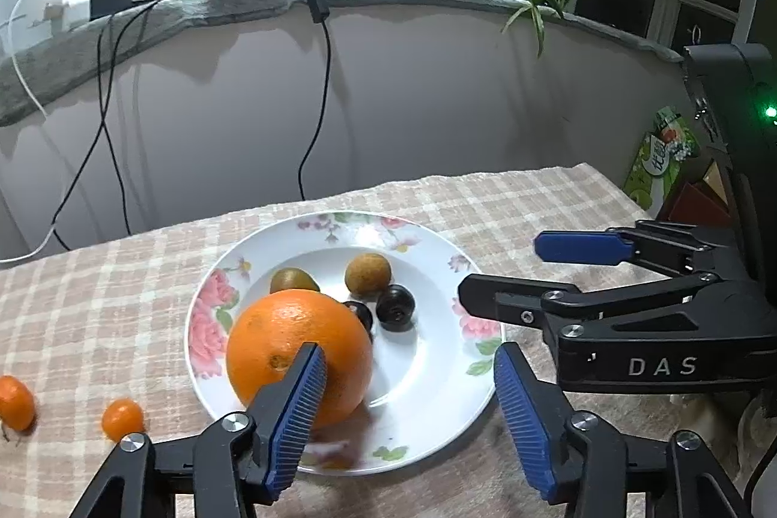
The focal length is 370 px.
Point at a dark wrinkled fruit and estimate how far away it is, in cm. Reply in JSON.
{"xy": [395, 304], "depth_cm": 21.5}
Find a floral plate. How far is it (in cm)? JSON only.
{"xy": [432, 382], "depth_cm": 19.2}
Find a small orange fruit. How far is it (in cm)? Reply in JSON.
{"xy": [122, 418], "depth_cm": 13.9}
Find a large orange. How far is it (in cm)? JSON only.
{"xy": [268, 334], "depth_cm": 12.8}
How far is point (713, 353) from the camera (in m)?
0.074
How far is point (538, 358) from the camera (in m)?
0.224
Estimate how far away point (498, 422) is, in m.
0.185
